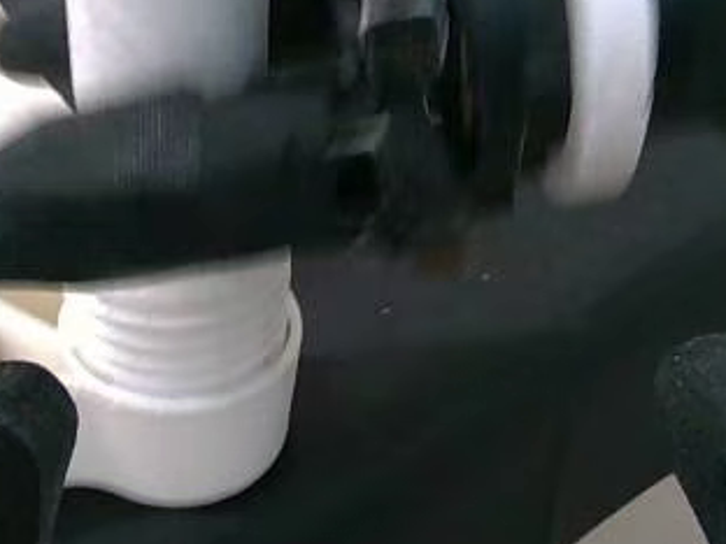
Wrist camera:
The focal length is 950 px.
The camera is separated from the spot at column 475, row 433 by 279 mm.
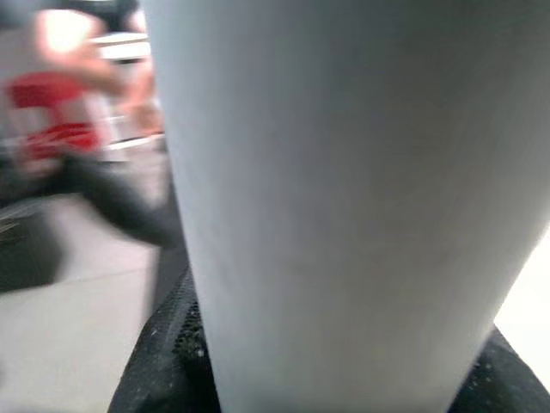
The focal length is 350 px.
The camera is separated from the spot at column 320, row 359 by 62 mm.
